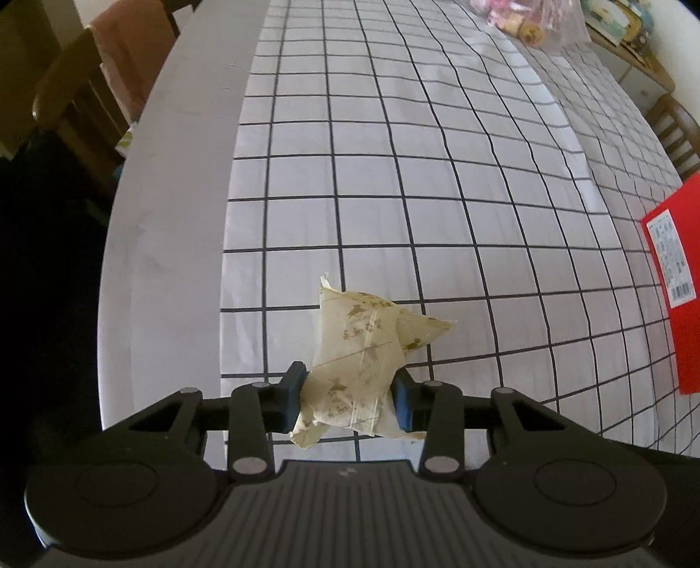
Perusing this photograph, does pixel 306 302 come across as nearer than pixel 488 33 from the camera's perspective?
Yes

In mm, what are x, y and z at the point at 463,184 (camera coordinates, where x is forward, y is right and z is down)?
(234, 91, -83)

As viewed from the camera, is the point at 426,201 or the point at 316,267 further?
the point at 426,201

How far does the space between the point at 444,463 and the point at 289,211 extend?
186mm

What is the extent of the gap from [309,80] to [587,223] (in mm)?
293

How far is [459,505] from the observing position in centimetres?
4.8

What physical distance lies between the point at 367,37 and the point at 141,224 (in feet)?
1.044

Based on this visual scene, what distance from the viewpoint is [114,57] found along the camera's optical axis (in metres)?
0.347

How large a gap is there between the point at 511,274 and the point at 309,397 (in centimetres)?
16.7

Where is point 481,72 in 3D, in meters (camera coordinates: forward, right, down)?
(0.298, 0.158, -0.259)

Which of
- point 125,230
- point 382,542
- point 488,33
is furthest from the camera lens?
point 488,33

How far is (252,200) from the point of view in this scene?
0.692 ft

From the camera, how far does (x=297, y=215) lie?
21.0 cm

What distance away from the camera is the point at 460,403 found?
0.084m

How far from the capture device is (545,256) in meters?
0.222

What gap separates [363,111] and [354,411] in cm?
23.7

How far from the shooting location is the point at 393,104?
25.7 cm

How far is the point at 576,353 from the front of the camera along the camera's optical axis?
7.83 inches

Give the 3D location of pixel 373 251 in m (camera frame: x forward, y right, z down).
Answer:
(0.207, 0.017, -0.026)

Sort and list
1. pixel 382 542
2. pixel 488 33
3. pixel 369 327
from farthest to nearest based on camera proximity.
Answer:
1. pixel 488 33
2. pixel 369 327
3. pixel 382 542

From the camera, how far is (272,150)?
0.742ft

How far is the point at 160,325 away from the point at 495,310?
8.50 inches
